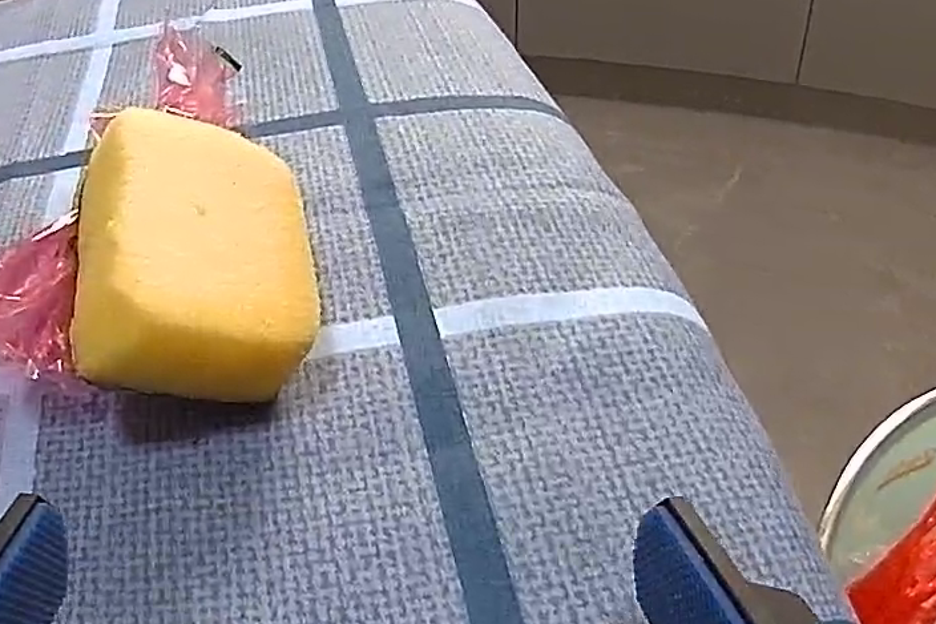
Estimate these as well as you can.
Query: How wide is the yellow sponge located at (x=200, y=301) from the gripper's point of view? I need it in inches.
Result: 2.2 inches
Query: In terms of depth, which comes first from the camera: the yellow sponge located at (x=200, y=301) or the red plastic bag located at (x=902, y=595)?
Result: The yellow sponge
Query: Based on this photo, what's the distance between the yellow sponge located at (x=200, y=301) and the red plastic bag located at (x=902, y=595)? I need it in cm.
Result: 28.8 centimetres
